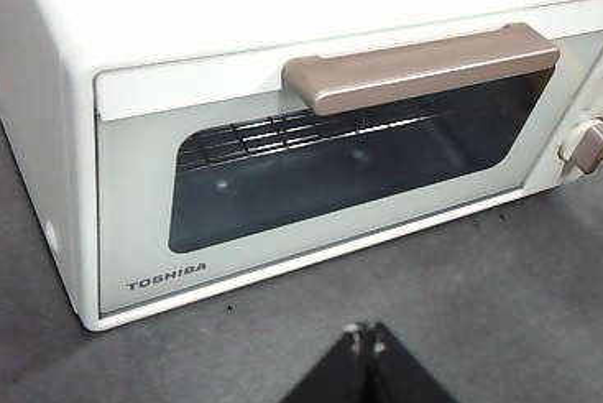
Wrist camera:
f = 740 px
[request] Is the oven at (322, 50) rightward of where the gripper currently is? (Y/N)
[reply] N
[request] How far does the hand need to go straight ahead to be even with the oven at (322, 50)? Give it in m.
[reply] 0.202 m
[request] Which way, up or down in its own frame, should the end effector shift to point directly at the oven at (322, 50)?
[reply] up
